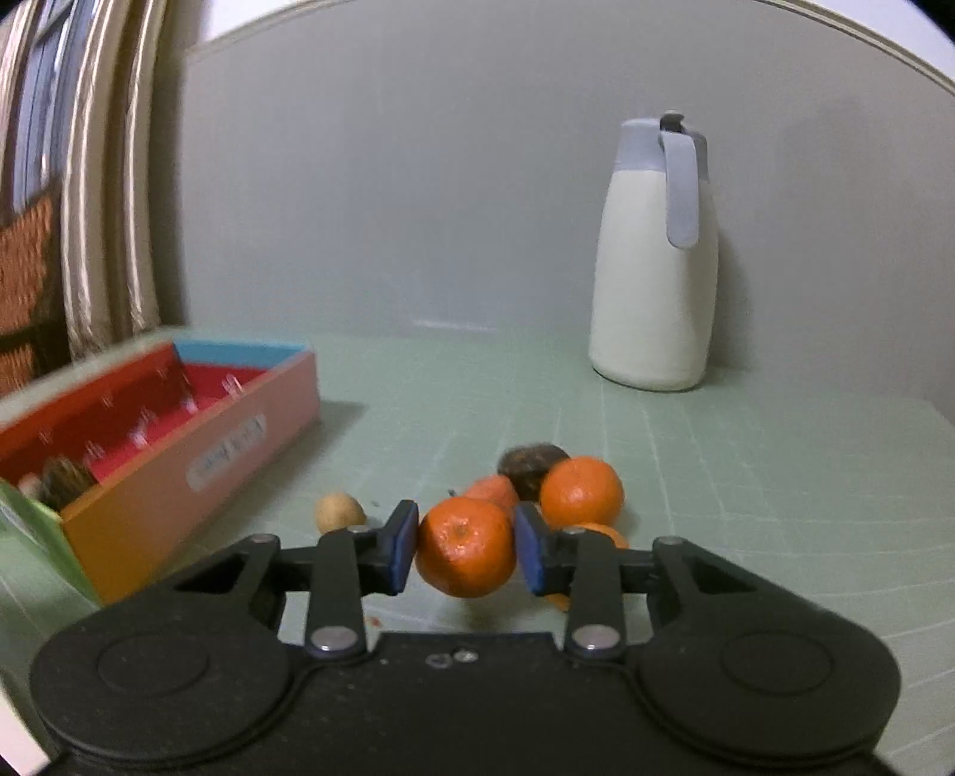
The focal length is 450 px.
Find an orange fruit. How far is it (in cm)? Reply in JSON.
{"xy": [582, 489], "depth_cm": 20.2}
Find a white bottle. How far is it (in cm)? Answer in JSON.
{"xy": [655, 284], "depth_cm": 37.1}
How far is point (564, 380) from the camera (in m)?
0.437
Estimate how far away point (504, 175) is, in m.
0.499
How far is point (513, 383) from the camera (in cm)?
43.0
